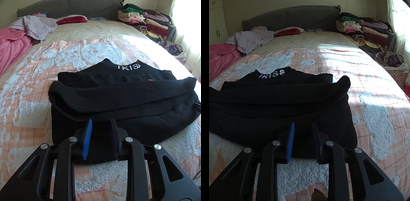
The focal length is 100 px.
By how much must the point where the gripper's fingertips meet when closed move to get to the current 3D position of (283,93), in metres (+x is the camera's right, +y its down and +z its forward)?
(-0.041, -0.051, 0.046)

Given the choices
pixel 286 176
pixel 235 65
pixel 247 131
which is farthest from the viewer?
pixel 235 65

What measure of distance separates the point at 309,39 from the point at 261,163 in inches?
37.85

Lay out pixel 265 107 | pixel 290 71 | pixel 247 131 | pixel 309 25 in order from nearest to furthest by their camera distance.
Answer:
pixel 247 131
pixel 265 107
pixel 290 71
pixel 309 25

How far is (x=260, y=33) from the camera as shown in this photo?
1.036 meters

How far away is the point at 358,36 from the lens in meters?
1.039

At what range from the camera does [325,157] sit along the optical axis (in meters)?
0.066

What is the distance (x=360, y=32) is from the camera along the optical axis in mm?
1028

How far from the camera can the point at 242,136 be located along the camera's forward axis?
13.5cm

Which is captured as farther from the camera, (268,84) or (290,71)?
(290,71)

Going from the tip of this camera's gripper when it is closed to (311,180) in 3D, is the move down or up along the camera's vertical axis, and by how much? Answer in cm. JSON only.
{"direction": "down", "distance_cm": 8.4}

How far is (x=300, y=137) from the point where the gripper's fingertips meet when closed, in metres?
0.023

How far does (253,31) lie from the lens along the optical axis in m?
0.985

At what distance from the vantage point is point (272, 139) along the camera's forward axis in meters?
0.139

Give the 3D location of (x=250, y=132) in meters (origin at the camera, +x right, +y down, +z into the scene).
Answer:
(-0.106, 0.059, 0.141)

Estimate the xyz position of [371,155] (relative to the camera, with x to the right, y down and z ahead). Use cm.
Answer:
(11.3, 9.7, 12.3)

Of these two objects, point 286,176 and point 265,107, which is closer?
point 286,176

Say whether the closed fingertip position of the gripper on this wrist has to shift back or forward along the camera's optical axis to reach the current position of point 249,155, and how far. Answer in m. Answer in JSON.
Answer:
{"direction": "back", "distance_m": 0.074}

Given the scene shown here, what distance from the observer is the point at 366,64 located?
1.240 ft

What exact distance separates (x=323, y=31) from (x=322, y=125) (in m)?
1.751

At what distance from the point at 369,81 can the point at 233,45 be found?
3.434 ft

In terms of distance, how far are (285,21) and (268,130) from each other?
2.073 m

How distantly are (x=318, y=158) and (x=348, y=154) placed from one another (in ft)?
0.088

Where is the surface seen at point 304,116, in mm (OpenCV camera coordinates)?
(-8, 27, 162)

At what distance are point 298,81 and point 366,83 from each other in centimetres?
22.0

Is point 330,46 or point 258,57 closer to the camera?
point 258,57

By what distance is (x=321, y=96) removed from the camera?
0.561 ft
